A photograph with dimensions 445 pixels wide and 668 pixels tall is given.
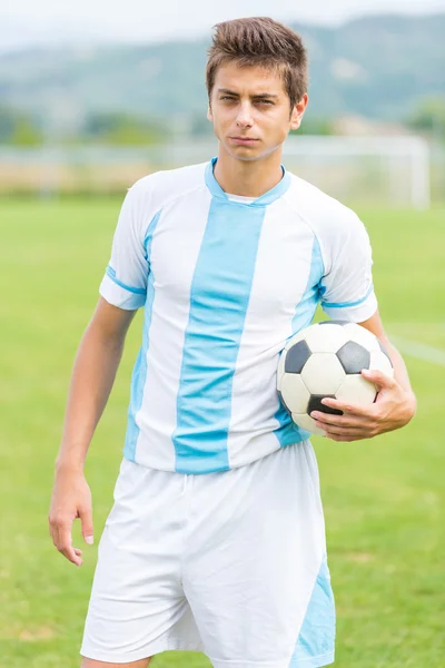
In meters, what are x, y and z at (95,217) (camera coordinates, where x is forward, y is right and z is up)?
(49.33, -3.21, 2.93)

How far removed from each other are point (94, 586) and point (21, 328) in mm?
15540

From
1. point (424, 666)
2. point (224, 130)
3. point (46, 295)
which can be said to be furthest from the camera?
point (46, 295)

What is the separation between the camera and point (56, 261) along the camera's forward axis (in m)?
31.8

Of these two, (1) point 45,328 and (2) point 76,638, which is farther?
(1) point 45,328

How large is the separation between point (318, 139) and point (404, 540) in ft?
230

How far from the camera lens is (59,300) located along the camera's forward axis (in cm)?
2381

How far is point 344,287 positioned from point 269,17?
0.70m

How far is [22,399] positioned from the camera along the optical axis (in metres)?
14.6

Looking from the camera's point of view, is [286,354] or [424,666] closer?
[286,354]

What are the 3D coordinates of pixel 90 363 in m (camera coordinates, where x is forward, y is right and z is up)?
(4.97, -0.34, -0.07)

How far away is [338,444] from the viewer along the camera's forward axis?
1248 centimetres

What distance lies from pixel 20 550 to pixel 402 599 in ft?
6.34

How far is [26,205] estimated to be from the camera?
212 feet

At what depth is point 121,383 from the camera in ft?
51.1

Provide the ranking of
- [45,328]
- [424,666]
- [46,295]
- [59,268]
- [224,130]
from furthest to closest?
[59,268]
[46,295]
[45,328]
[424,666]
[224,130]

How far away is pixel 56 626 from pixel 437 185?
64.1m

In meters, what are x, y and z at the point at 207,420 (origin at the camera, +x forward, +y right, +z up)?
(4.67, -0.04, -0.21)

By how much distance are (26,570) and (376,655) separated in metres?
2.01

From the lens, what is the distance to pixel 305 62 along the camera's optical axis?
15.8 ft

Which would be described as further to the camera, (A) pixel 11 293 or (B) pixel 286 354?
(A) pixel 11 293

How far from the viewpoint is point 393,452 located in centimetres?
1216

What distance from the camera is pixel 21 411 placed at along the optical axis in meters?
13.9
